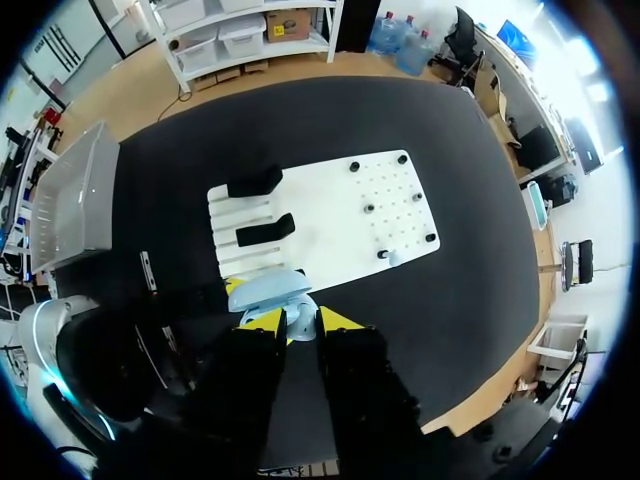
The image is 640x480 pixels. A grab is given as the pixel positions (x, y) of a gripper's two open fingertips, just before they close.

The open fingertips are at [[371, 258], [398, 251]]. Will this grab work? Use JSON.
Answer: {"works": true}

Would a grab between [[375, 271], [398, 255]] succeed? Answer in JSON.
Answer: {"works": true}

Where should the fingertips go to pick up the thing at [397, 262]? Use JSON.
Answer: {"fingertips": [[383, 241], [388, 275]]}

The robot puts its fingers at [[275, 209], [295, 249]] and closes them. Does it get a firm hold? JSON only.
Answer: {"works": true}

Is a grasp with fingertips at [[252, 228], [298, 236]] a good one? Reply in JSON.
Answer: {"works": false, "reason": "finger_hits_object"}

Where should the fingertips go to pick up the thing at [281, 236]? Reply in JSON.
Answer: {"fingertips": [[263, 217], [270, 252]]}

